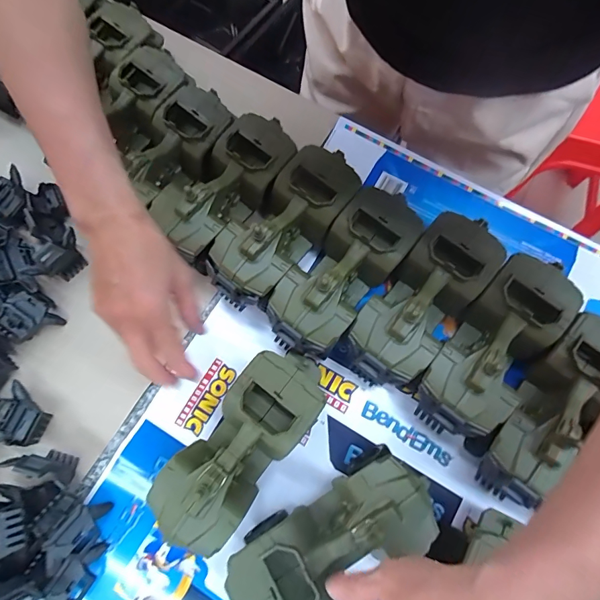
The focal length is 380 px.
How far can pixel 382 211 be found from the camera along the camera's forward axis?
391mm

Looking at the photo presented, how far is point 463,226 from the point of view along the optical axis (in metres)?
0.383

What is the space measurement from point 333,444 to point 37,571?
28.8 centimetres

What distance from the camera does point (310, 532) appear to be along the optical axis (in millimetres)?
333

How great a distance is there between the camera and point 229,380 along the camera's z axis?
16.29 inches

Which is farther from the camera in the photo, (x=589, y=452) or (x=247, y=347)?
(x=247, y=347)

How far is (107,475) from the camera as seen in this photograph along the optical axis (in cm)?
38.9

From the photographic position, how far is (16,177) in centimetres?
44.8

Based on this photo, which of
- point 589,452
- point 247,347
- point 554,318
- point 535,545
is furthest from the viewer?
point 247,347

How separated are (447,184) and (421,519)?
0.361m

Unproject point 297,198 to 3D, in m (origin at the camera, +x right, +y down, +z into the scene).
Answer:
(-0.002, -0.105, 0.400)

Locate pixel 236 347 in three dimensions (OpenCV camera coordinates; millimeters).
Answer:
(-70, 52, 424)

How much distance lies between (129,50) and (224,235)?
26.8cm

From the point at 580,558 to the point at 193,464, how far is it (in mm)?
274

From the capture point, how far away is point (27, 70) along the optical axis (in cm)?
25.9

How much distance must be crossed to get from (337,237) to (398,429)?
20.9 centimetres

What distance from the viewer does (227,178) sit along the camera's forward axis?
0.409 metres

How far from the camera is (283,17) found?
107.7cm

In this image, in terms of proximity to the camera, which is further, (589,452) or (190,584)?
(190,584)

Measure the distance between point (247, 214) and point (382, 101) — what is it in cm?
24.2

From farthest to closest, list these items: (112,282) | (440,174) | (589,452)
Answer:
(440,174), (112,282), (589,452)

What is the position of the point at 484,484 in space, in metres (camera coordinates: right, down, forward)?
(0.179, 0.178, 0.372)

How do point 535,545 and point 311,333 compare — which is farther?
point 311,333
